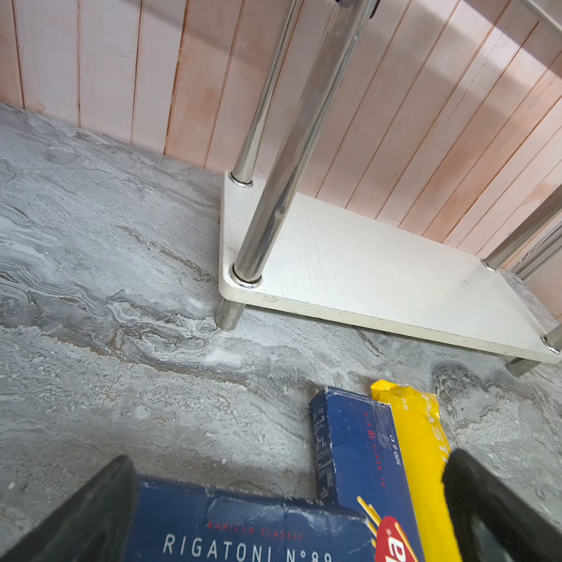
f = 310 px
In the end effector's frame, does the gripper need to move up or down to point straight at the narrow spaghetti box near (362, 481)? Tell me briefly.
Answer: Go down.
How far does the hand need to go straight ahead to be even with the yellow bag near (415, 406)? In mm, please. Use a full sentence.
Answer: The fingertips would come level with the yellow bag near (415, 406) after a forward move of 170 mm.
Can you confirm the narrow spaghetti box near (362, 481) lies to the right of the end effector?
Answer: Yes.
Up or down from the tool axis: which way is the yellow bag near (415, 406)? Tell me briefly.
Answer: Move the gripper down.
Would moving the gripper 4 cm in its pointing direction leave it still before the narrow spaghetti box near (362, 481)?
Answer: Yes.
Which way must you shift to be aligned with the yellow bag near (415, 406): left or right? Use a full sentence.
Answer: Horizontally, the yellow bag near (415, 406) is offset from the gripper to the right.
